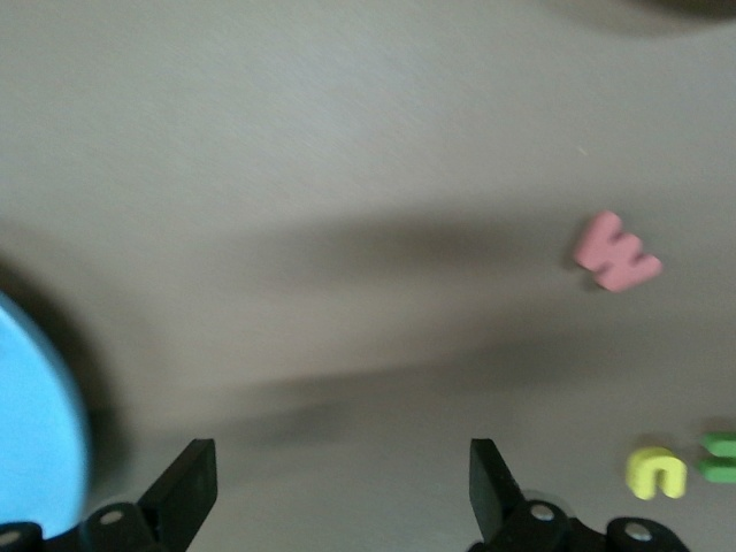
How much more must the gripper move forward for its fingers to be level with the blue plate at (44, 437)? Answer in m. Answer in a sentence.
The gripper's remaining advance to be level with the blue plate at (44, 437) is 0.048 m.
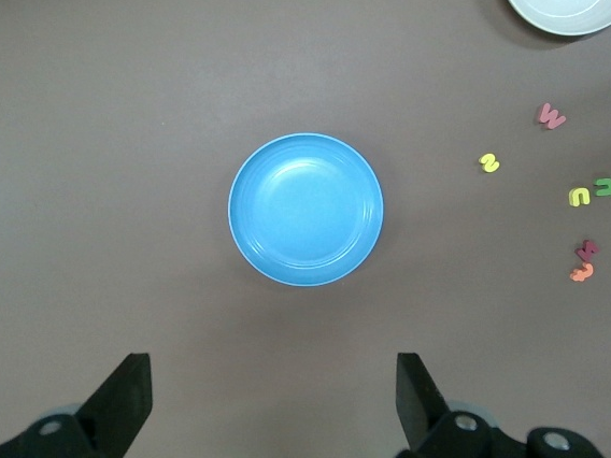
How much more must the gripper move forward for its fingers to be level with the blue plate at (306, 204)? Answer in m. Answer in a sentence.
The gripper's remaining advance to be level with the blue plate at (306, 204) is 0.388 m.
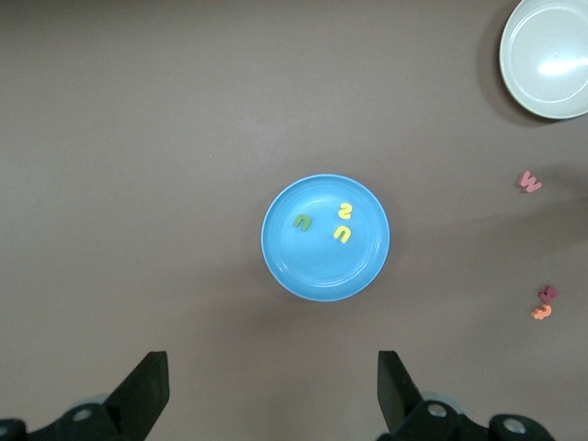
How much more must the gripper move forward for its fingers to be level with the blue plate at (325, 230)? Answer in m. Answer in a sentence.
The gripper's remaining advance to be level with the blue plate at (325, 230) is 0.404 m.
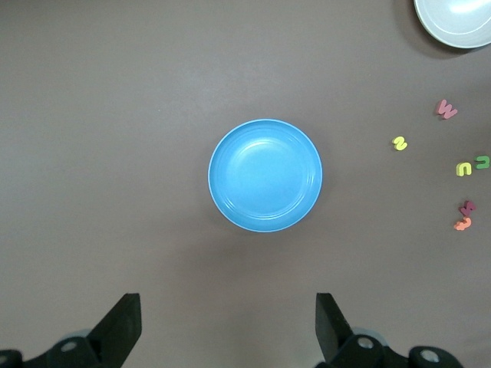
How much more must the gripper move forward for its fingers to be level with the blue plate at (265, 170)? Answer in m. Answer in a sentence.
The gripper's remaining advance to be level with the blue plate at (265, 170) is 0.372 m.
